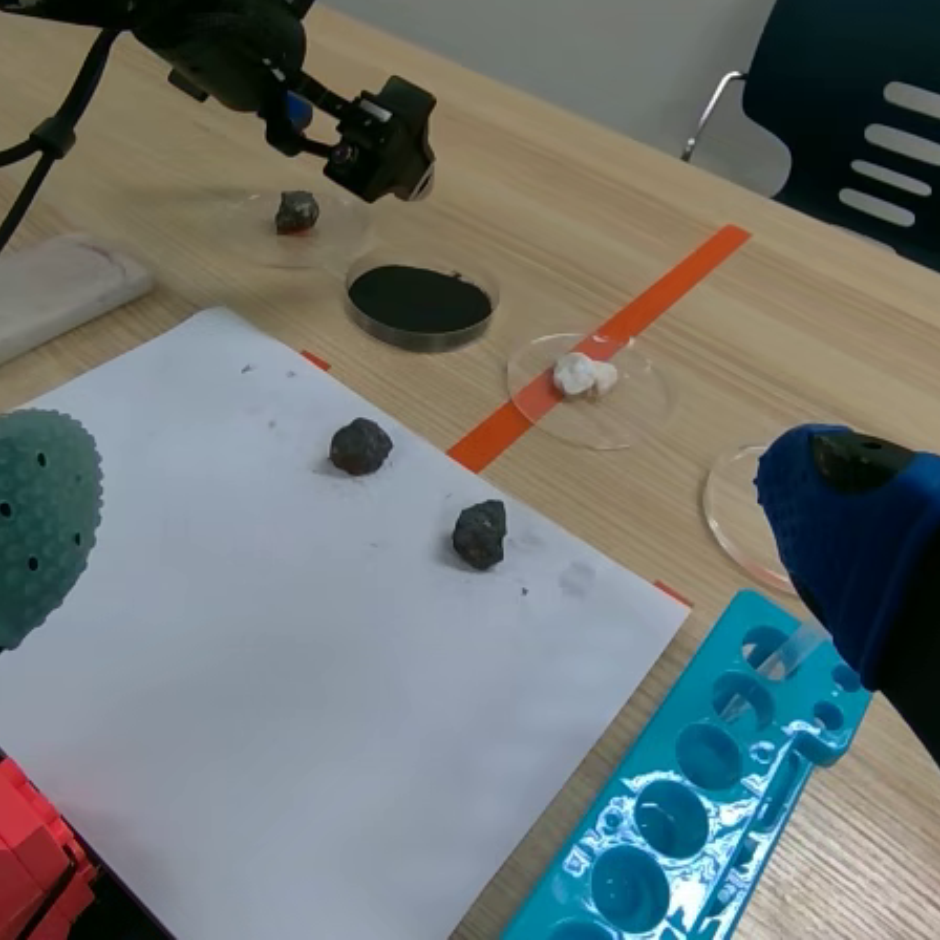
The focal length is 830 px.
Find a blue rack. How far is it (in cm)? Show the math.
Location: (706, 794)
Endpoints: (623, 757), (768, 858)
Span in the image = sqrt((768 - 623)^2 + (858 - 757)^2) = 177 px
Actual span: about 4.9 cm
Distance = focal length * actual span / span in the image = 830 * 4.9 / 177 = 23.0 cm
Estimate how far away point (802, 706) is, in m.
0.245
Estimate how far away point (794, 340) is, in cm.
49.7
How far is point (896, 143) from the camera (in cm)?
104.1
